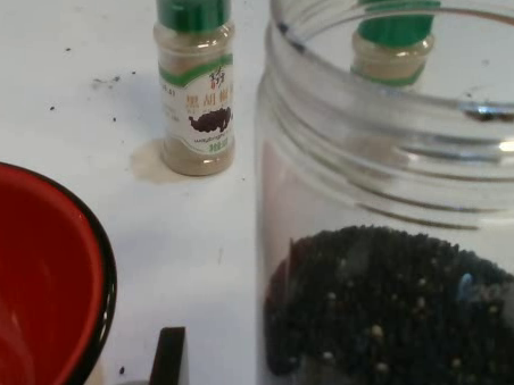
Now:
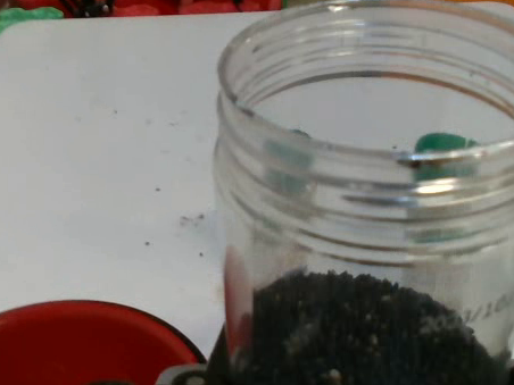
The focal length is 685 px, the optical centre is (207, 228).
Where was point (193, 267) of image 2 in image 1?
[106, 133]
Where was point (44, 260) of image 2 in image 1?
out of view
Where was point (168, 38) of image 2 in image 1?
out of view
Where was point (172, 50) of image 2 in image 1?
out of view
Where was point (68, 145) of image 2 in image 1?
out of view
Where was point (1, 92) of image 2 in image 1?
out of view
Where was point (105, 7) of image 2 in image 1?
out of view
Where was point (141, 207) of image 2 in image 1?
[49, 68]
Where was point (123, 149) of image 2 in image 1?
[31, 5]
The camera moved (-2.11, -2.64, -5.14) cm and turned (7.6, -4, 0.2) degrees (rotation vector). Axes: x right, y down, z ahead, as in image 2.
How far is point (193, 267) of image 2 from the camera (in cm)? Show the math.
Same point in image 1: (106, 133)
Lens distortion: small
Corrected for the turn = (106, 133) rotated by (-7.6, 4, -0.2) degrees = (155, 225)
Disparity in y = 225 - 267 = -42 px
Pixels from centre = 225 - 228 = -3 px
Depth = (focal length * move down - pixels from centre * move ahead) / disparity = (685 * (-2.64) - (-3) * (-5.14)) / (-42) = (-1808.4 - 15.42) / (-42) = -1823.82 / (-42) = 43.4 cm
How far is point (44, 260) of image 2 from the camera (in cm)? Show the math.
Same point in image 1: out of view, so can't triangulate
Depth by eye ~ 46.4 cm
